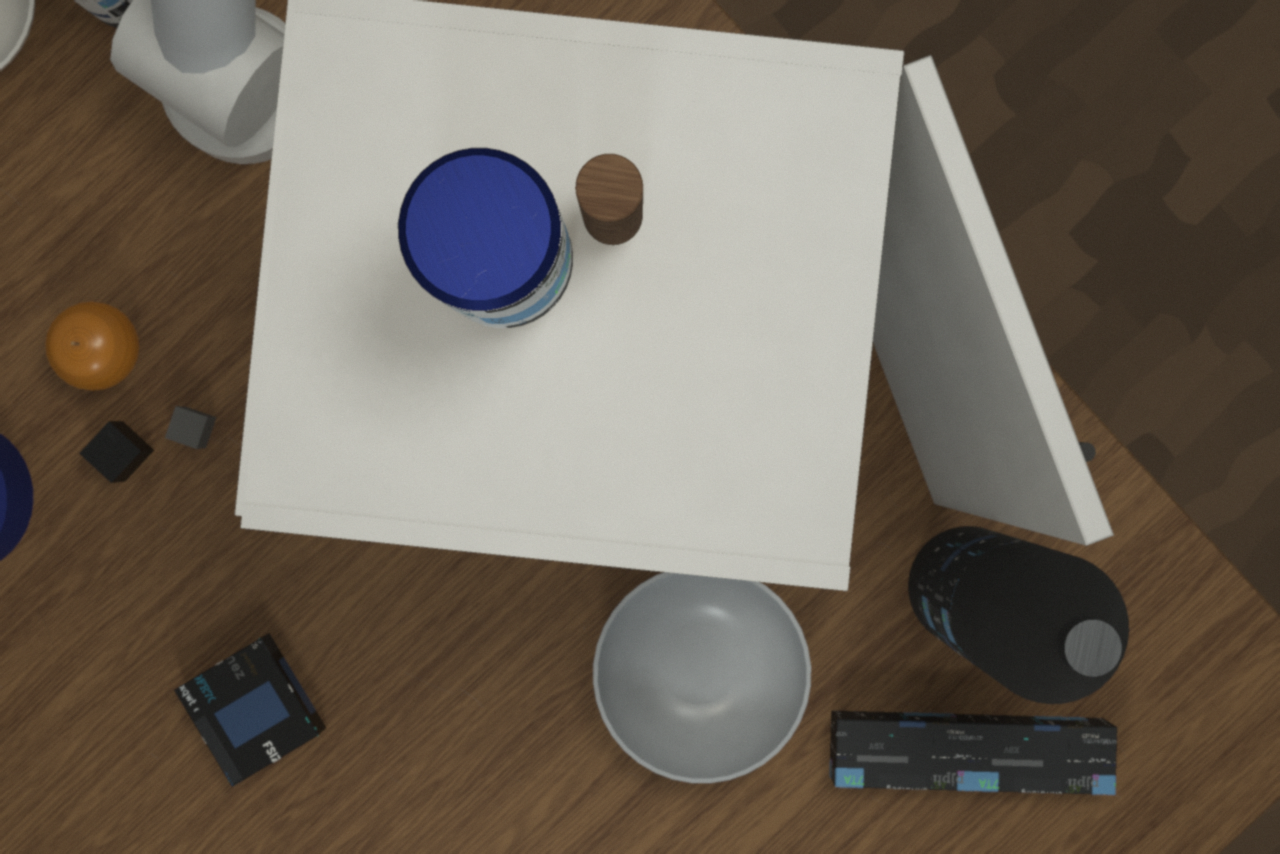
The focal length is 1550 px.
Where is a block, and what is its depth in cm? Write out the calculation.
Pixel: (116, 451)
Opposite edges: (97, 433), (136, 469)
Apparent size = sqrt((136 - 97)^2 + (469 - 433)^2) = 53 px
Physical size ≈ 3.7 cm
Distance from the camera = focal length * physical size / apparent size = 1550 * 3.7 / 53 = 108.2 cm
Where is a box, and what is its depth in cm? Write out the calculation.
Pixel: (250, 709)
Opposite edges: (221, 661), (279, 758)
Apparent size = sqrt((279 - 221)^2 + (758 - 661)^2) = 113 px
Physical size ≈ 8.0 cm
Distance from the camera = focal length * physical size / apparent size = 1550 * 8.0 / 113 = 109.7 cm
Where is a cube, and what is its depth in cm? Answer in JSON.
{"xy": [190, 427], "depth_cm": 110.5}
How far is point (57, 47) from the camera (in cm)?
112.9
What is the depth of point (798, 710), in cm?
107.9
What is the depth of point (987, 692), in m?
1.13
